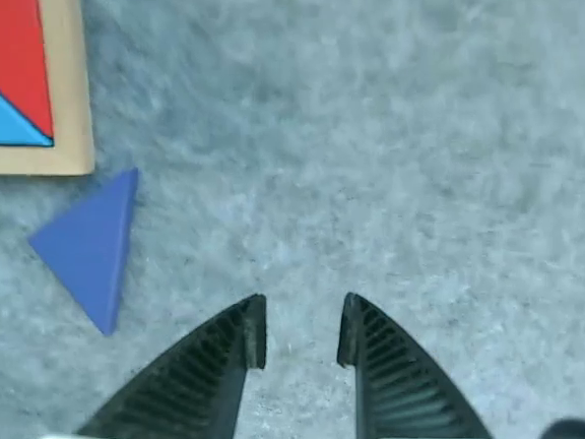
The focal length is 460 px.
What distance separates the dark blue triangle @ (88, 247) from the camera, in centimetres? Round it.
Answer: 16
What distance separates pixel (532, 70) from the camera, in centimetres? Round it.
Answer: 16
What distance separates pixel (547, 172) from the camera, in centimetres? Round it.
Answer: 16
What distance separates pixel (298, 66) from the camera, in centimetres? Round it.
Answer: 16
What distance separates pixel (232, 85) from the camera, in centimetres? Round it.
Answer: 16
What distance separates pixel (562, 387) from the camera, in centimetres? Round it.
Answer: 19
